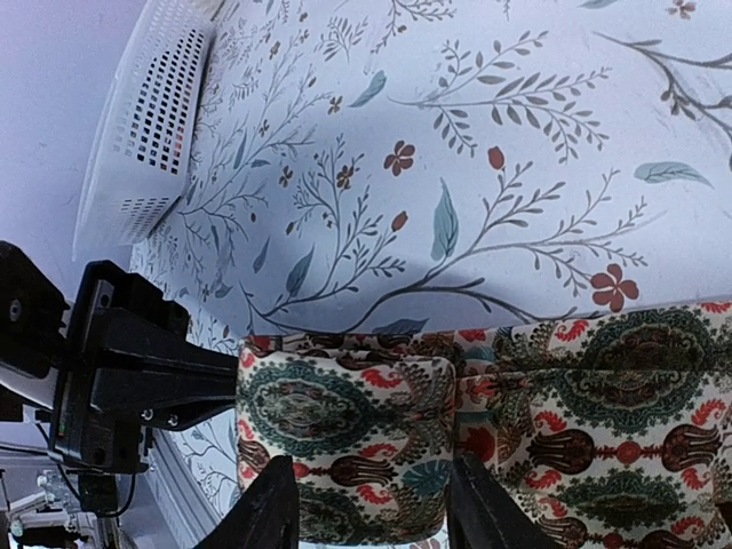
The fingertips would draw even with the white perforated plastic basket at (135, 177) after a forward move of 266 millimeters.
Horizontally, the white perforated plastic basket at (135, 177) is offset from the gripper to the left.
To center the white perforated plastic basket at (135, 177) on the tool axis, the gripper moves 222 millimeters to the left and 32 millimeters up.
